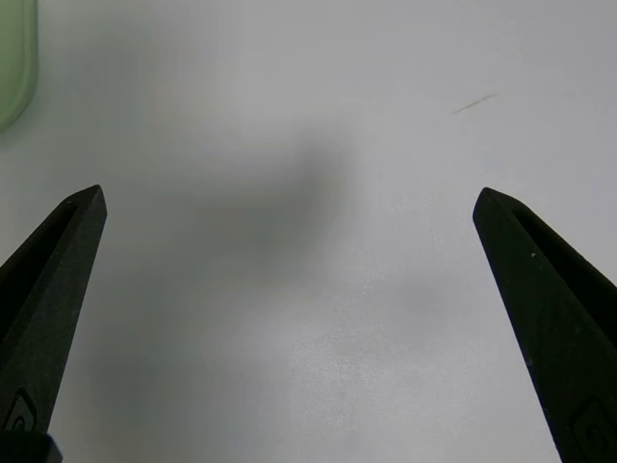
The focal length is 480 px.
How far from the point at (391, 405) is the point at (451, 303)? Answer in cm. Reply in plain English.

As the crow flies, the point at (451, 303) to the point at (391, 405) is 5.4 centimetres.

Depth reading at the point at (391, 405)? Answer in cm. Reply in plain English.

The camera depth at the point at (391, 405) is 22.7 centimetres.

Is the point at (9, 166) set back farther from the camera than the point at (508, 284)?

yes

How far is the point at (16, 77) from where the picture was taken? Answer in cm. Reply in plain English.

The distance from the camera to the point at (16, 77) is 20.0 centimetres.

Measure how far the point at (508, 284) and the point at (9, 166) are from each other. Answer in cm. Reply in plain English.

Between the point at (508, 284) and the point at (9, 166), the distance is 20.4 centimetres.

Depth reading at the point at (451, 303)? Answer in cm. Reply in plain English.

The camera depth at the point at (451, 303) is 23.0 centimetres.

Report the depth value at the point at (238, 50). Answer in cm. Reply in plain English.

The point at (238, 50) is at a depth of 21.4 centimetres.

